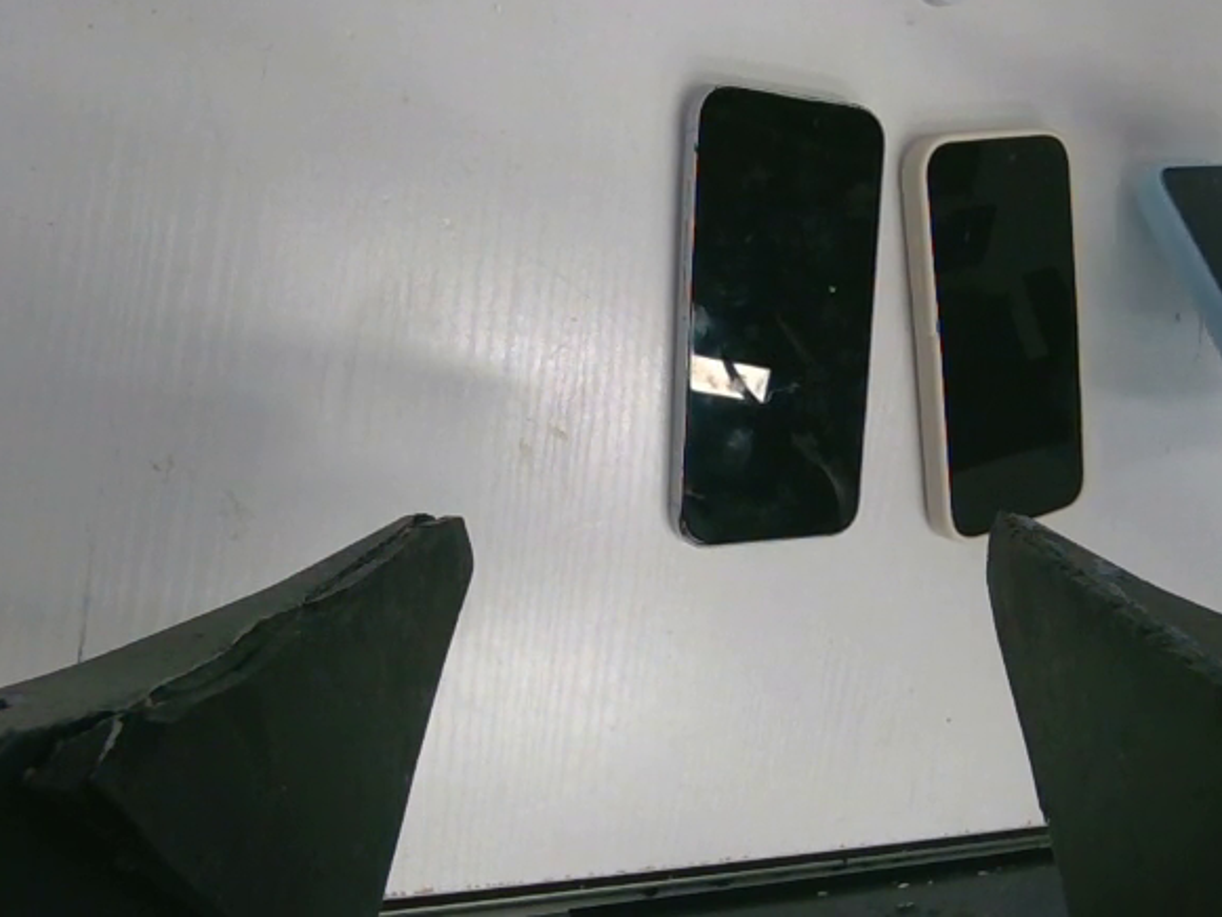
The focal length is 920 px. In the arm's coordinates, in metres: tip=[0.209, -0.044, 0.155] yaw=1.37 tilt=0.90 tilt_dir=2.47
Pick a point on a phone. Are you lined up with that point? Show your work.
Phone: pixel (787, 150)
Where the gripper would land if it went straight down: (501, 442)
Gap right in the image ≈ 0.091 m
Gap up in the image ≈ 0.088 m
Image right, in the arm's axes = (cos(yaw), sin(yaw)) = (cos(1.37), sin(1.37)) = (0.199, 0.980)
Image up, in the arm's axes = (-sin(yaw), cos(yaw)) = (-0.980, 0.199)
Move = gap right × image right + gap up × image up = 0.091 × (0.199, 0.980) + 0.088 × (-0.980, 0.199) = (-0.068, 0.107) m
Target = tip + move = (0.209, -0.044) + (-0.068, 0.107) = (0.141, 0.063) m
Length of the move = √((-0.068)² + 0.107²) = 0.127 m
Lined up (within 0.02 m)? 0.127 ≥ 0.02, so no
